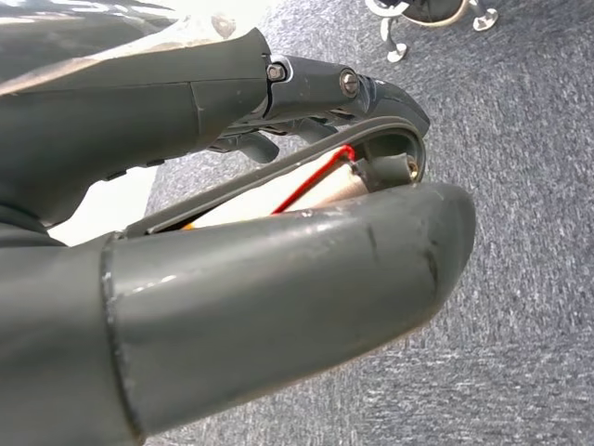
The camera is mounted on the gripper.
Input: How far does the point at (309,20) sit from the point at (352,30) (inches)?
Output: Around 8.2 inches, point to point.
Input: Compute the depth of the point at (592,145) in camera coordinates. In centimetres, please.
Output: Roughly 56.7 centimetres from the viewpoint.
